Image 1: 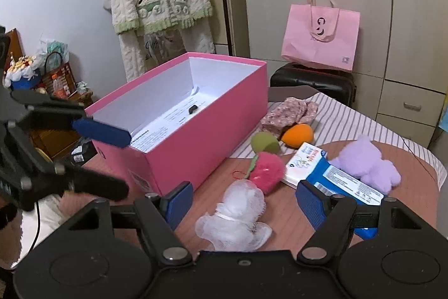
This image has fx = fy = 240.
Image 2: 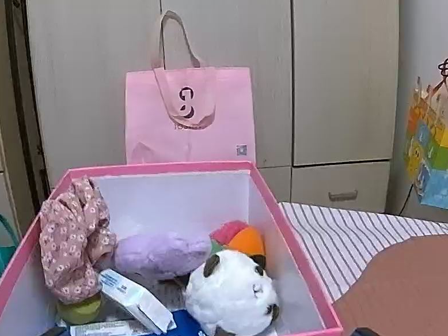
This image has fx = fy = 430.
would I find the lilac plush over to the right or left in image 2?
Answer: left
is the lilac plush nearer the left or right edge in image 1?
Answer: right
